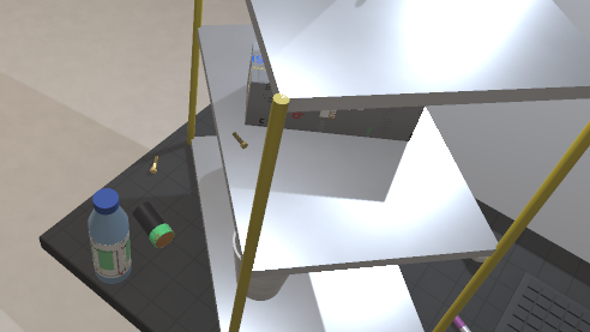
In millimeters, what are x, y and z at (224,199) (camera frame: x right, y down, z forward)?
(-106, 50, 890)

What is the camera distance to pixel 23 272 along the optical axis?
1.558m

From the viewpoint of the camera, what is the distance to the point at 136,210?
0.830m

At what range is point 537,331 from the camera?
83.5 cm

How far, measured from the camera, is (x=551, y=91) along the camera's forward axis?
1.505 feet

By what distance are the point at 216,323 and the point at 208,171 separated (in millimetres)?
247

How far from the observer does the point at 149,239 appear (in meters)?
0.822

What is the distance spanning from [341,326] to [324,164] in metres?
0.241

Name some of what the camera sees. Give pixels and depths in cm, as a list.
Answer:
- bottle [109,237]: 70.1 cm
- battery [154,224]: 81.4 cm

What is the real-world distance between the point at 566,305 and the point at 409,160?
0.355 metres

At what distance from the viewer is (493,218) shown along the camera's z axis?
974 mm

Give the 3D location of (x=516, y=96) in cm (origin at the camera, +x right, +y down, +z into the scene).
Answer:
(15.9, -5.1, 45.4)

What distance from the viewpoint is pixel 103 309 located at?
153.3 cm

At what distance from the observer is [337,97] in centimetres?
41.2
